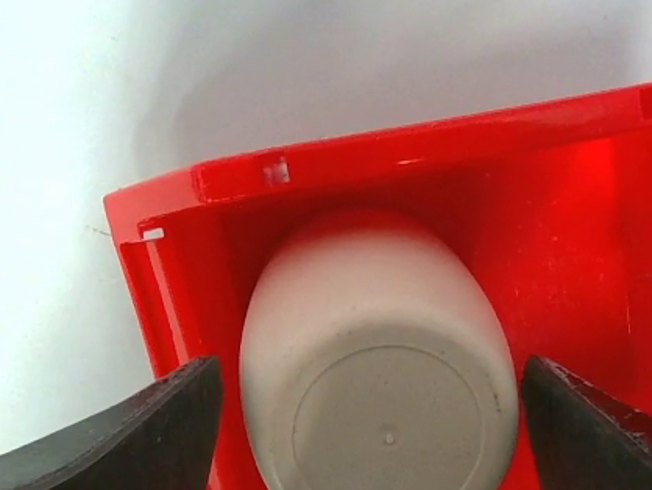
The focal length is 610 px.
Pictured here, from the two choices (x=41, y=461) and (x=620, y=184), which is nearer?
(x=41, y=461)

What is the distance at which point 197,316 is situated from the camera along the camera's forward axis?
17.9cm

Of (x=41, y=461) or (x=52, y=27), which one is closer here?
(x=41, y=461)

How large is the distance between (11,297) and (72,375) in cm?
3.4

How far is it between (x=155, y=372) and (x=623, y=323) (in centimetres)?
16.4

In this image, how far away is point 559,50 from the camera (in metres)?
0.21

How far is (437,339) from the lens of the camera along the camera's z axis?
11.1 centimetres

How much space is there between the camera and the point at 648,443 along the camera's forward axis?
8.4 cm

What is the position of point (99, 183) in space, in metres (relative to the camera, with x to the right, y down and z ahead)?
(-0.077, -0.021, 0.217)

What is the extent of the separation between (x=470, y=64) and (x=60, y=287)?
16.2cm

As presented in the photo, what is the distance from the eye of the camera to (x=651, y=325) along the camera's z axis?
196 mm

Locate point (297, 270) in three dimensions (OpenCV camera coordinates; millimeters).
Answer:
(-6, 6, 142)

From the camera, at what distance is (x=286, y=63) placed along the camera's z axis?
212 millimetres

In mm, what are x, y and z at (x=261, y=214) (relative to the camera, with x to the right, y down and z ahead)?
(-21, -10, 204)

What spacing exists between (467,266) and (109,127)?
132mm

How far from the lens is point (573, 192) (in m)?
0.21

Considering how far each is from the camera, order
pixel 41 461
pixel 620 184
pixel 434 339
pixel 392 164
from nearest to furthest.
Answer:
pixel 41 461
pixel 434 339
pixel 392 164
pixel 620 184

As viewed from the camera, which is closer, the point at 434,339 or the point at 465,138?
the point at 434,339

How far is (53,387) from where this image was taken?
0.736 feet

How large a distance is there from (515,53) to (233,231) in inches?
4.47

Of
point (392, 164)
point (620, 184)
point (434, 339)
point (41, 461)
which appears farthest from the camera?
point (620, 184)

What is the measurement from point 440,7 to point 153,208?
0.12m

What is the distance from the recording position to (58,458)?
0.283 ft
